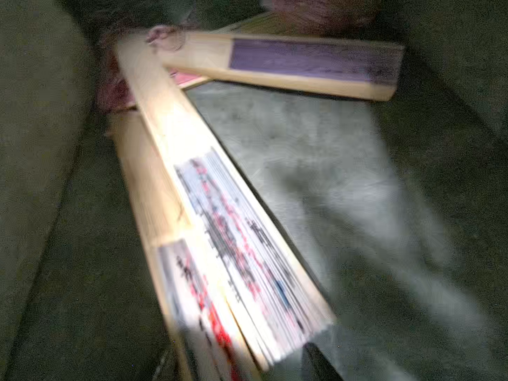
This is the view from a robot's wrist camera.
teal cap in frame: No.
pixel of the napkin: No napkin in view.
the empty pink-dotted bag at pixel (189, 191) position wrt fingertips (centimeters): Not in the image.
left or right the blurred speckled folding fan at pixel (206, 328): left
